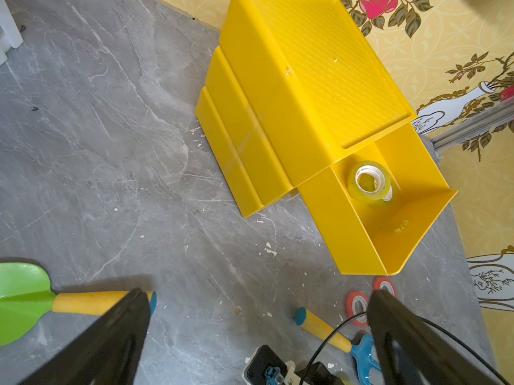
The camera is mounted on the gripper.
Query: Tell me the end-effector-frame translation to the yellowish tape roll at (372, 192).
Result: 144 mm to the right / 62 mm down / 181 mm forward
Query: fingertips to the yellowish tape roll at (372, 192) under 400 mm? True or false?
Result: true
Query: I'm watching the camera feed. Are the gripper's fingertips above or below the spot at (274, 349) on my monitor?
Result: above
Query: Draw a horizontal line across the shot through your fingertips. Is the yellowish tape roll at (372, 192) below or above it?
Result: above
